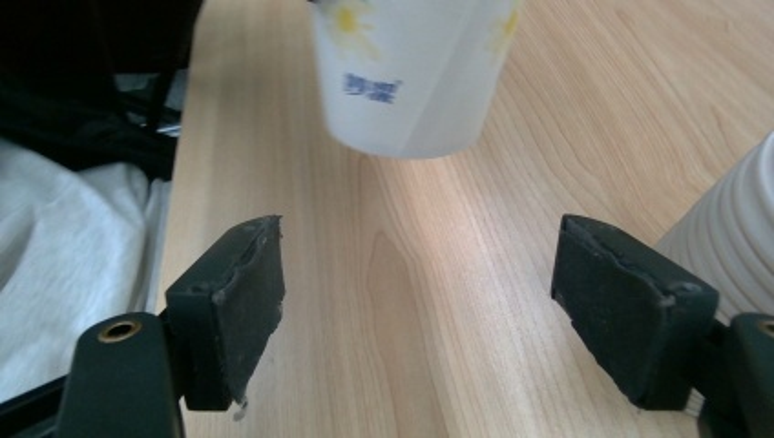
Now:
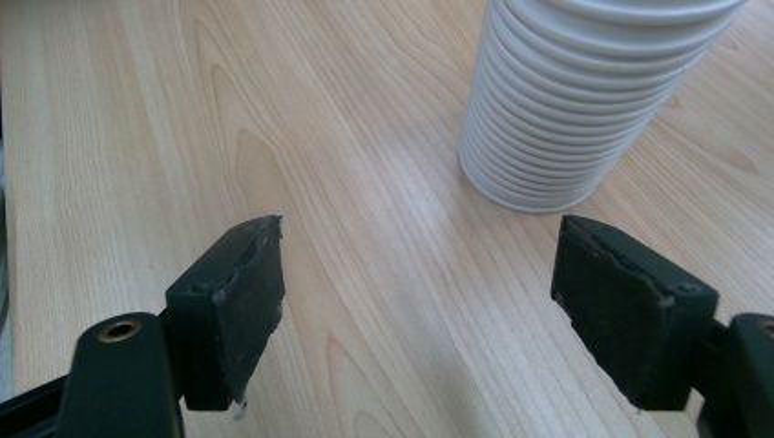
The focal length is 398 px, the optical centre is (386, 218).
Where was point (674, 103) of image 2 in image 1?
out of view
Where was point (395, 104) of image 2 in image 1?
[537, 233]
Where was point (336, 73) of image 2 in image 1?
[479, 184]
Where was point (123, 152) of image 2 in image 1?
hidden
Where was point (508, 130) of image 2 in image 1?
hidden
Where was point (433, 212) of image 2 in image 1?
[566, 374]
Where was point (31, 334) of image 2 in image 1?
hidden
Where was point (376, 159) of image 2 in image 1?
[510, 293]
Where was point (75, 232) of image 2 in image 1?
hidden
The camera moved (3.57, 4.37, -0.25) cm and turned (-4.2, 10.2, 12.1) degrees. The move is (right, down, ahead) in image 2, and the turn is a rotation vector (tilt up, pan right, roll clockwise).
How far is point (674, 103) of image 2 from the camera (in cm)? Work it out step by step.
Match in image 1: out of view, so can't triangulate
Estimated depth: about 21.9 cm
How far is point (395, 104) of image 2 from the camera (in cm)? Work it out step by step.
Match in image 1: (537, 233)
Lens distortion: small
Corrected for the turn = (537, 233) rotated by (4.2, -10.2, -12.1) degrees = (458, 181)
Shift in y = 181 - 104 = 77 px
Pixels from centre = 181 - 218 = -37 px
Depth = (focal length * move down - pixels from centre * move ahead) / shift = (398 * 4.37 - (-37) * (-0.25)) / 77 = (1739.26 - 9.25) / 77 = 1730.01 / 77 = 22.5 cm
